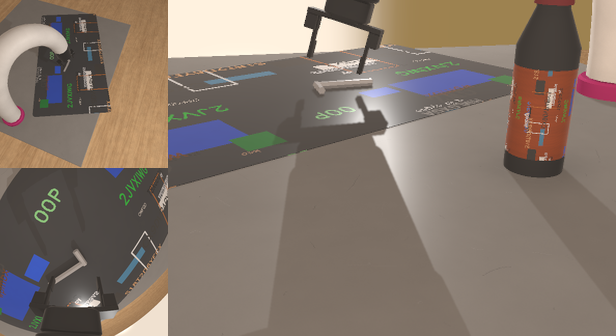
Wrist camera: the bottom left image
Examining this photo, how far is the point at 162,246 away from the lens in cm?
22.7

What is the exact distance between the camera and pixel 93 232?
0.509ft

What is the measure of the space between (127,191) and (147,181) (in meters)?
0.078

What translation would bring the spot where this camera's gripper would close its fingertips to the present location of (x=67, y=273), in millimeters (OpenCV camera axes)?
(-15, -5, 16)

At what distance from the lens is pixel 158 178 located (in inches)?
5.80

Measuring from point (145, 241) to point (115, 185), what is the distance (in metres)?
0.139

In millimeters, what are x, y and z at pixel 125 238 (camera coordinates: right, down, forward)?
(80, -27, 176)

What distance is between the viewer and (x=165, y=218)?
195 millimetres

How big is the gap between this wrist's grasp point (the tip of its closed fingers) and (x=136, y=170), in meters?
0.243

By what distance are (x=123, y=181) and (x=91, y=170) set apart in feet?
0.204

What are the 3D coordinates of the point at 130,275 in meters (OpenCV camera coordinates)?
(0.115, 0.058, 0.219)

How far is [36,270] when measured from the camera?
0.491ft

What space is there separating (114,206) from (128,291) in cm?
22.1

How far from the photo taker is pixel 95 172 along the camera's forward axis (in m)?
0.119

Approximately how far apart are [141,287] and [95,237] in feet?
0.782

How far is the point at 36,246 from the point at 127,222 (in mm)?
164

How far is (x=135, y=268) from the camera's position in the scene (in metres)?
0.215

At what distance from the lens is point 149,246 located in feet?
0.675

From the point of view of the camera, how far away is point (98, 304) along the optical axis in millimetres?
225

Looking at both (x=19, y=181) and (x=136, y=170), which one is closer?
(x=19, y=181)

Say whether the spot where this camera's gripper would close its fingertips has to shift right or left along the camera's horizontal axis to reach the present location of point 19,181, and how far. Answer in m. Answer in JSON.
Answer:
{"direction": "left", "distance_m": 0.081}

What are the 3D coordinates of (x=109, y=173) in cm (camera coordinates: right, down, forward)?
(4.4, -13.3, 12.4)
